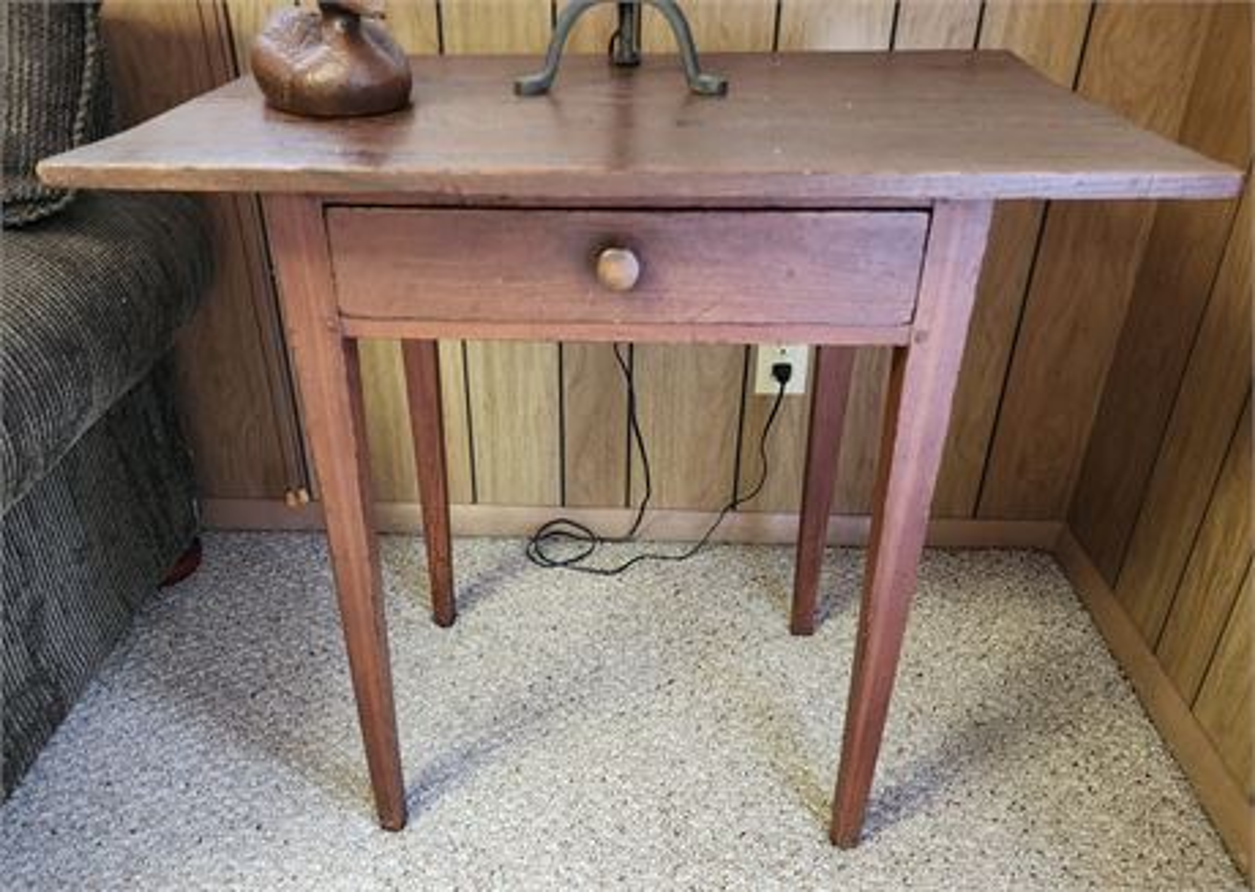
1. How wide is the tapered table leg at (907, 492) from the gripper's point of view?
Approx. 0.04 m
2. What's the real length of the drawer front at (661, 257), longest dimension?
Approx. 0.48 m
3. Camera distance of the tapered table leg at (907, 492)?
Approx. 1.31 m
